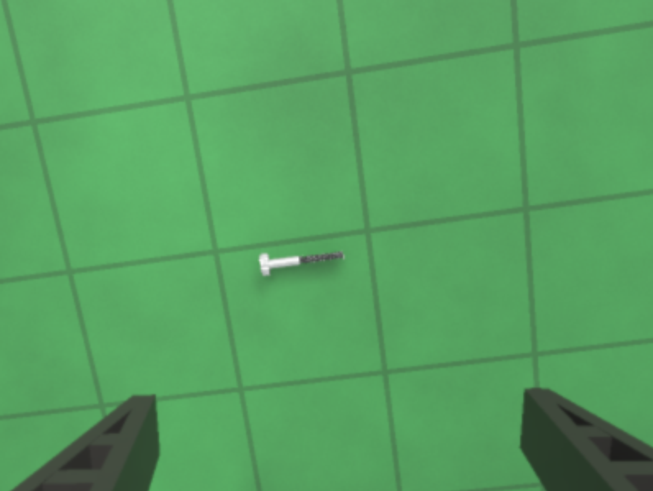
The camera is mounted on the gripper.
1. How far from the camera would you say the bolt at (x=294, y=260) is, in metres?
Maybe 0.198 m.
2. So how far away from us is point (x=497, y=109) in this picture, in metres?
Maybe 0.193 m.
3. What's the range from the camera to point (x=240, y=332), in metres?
Approximately 0.209 m.
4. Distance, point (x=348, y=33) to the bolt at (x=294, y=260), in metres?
I get 0.073 m.
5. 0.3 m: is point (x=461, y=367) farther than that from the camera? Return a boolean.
false
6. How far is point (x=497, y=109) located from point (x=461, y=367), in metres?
I'd say 0.087 m.
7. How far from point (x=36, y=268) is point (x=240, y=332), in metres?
roughly 0.073 m
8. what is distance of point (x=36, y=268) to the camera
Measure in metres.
Roughly 0.201 m from the viewpoint.
